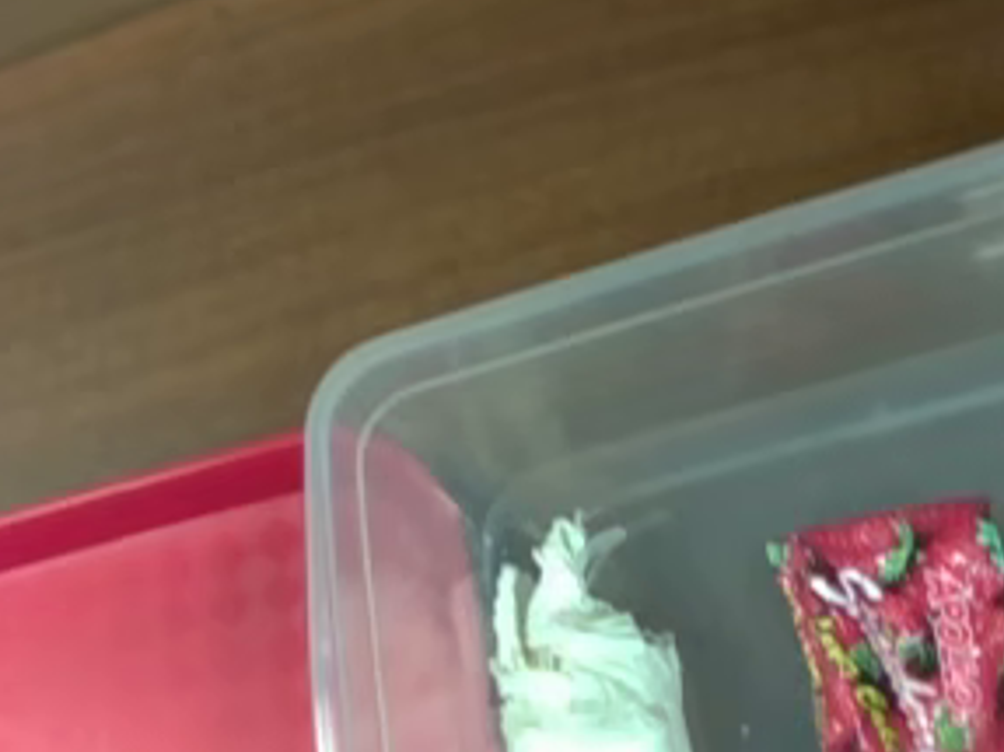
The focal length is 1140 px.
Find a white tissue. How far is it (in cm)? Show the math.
Position in the image: (582, 669)
Opposite edges: (500, 721), (680, 691)
Span in pixels = √((680 - 500)² + (721 - 691)²) = 182 px
Physical span ≈ 4.5 cm
Distance = focal length × physical span / span in pixels = 1140 × 4.5 / 182 = 28.2 cm
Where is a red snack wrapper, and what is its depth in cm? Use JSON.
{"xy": [893, 578], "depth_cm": 28.2}
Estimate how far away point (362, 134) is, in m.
0.404
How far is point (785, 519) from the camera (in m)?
0.309
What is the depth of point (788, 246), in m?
0.230
